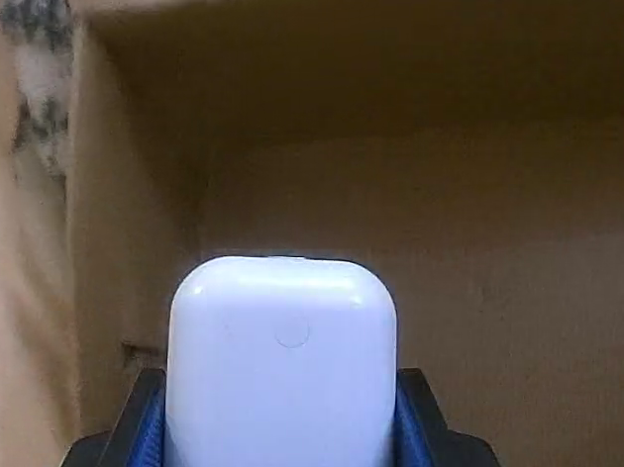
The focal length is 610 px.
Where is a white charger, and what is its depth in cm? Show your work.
Location: (283, 347)
Edge pixels: (166, 398), (394, 402)
Size in pixels = sqrt((394 - 166)**2 + (402 - 398)**2) = 228 px
True size ~ 4.0 cm
Distance = focal length * true size / size in pixels = 610 * 4.0 / 228 = 10.7 cm
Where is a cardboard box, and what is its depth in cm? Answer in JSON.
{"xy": [585, 102], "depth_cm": 21.4}
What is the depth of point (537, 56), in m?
0.18
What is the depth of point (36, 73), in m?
0.26
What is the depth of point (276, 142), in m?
0.24
